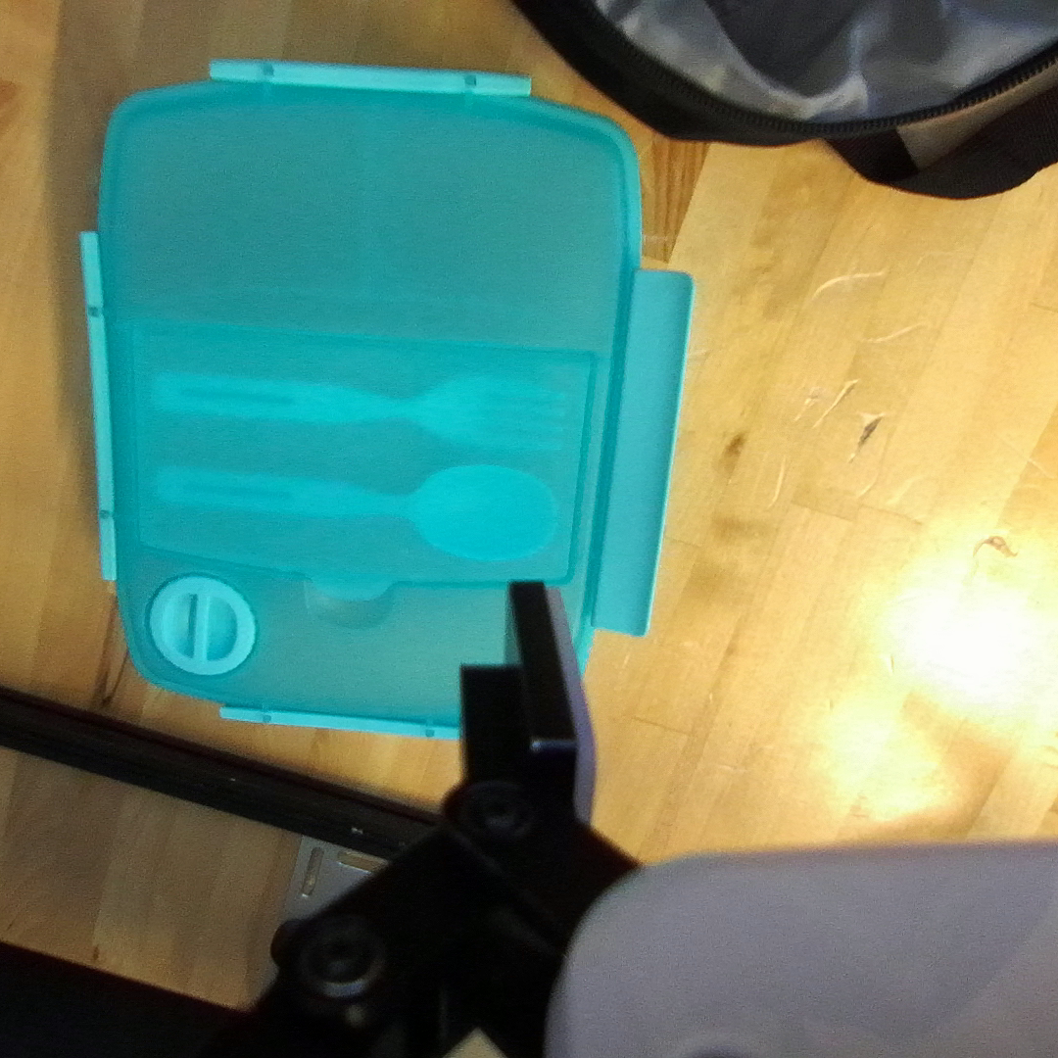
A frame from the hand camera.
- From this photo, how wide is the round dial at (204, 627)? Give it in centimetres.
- About 4.2 centimetres.
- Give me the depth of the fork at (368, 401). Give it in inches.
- About 14.2 inches.
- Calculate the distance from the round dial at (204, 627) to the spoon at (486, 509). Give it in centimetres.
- About 11.9 centimetres.
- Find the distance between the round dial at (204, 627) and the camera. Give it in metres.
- About 0.396 metres.
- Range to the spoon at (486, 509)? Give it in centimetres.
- About 37.0 centimetres.
